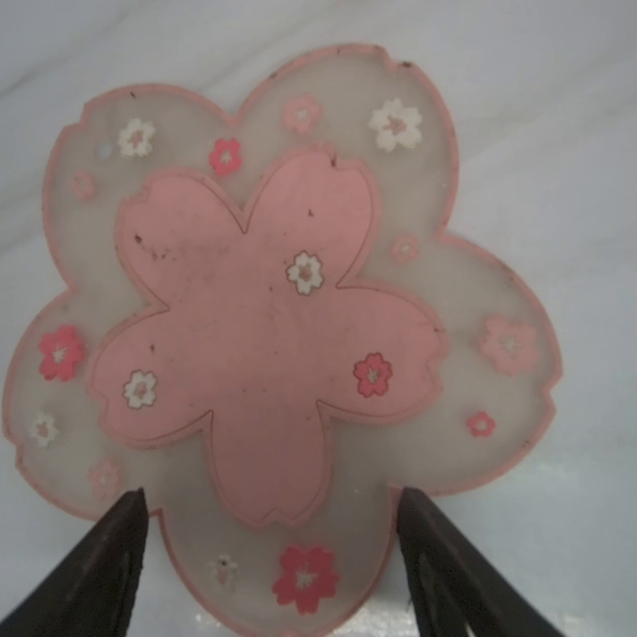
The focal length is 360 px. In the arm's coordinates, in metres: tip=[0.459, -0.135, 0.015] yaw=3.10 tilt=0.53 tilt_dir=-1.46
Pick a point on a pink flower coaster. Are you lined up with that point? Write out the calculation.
Pink flower coaster: at (281, 330)
Where the gripper would land: (275, 503)
Error right in the image ~ 0.002 m
Error up in the image ~ 0.046 m
Image right, in the arm's axes = (cos(yaw), sin(yaw)) = (cos(3.10), sin(3.10)) = (-0.999, 0.042)
Image up, in the arm's axes = (-sin(yaw), cos(yaw)) = (-0.042, -0.999)
Move = error right * image right + error up * image up = 0.002 * (-0.999, 0.042) + 0.046 * (-0.042, -0.999) = (-0.004, -0.046) m
New position = tip + move = (0.459, -0.135) + (-0.004, -0.046) = (0.455, -0.181) m
Length of the move = sqrt((-0.004)**2 + (-0.046)**2) = 0.046 m
Lined up (within 0.02 m)? 0.046 >= 0.02, so no
